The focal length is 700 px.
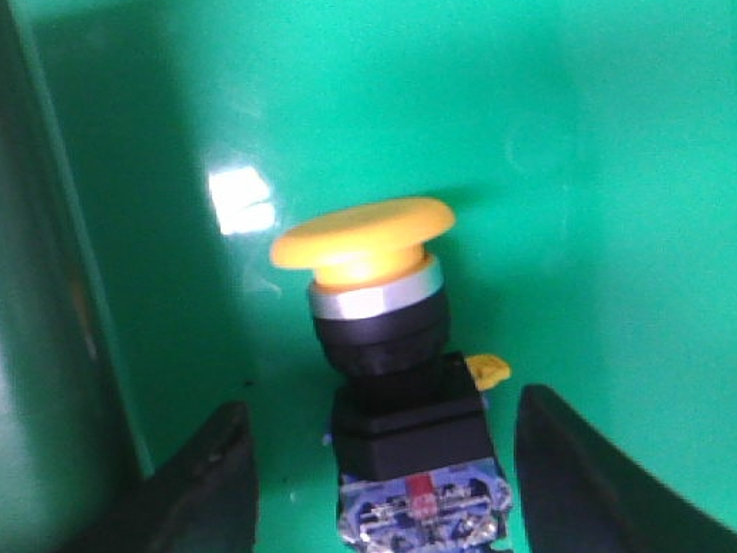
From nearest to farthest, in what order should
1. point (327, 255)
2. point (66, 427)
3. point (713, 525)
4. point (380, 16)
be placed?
point (713, 525), point (66, 427), point (327, 255), point (380, 16)

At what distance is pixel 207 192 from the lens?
157mm

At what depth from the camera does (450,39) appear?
0.510 feet

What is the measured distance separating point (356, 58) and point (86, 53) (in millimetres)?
58

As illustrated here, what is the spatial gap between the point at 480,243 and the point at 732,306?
0.063 m

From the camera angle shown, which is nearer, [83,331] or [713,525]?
[713,525]

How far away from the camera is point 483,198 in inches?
6.33

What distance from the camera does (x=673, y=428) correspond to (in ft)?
0.562

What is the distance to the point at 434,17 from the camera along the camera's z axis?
15.5 cm

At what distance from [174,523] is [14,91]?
67 millimetres

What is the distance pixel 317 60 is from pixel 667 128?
82 mm

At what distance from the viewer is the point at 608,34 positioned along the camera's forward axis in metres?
0.157

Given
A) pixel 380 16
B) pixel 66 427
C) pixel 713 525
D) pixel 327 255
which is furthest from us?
pixel 380 16

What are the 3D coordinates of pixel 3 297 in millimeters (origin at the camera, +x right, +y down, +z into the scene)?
(-51, 3, 99)

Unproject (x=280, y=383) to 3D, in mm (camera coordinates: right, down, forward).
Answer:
(-20, 25, 164)

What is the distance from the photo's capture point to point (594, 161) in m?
0.161

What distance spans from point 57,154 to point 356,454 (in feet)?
0.253

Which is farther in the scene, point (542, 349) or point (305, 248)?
point (542, 349)

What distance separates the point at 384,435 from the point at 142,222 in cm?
7.1

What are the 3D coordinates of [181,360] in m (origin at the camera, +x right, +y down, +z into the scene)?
(-0.043, 0.019, 0.162)

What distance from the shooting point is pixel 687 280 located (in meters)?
0.166

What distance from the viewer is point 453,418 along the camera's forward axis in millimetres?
138
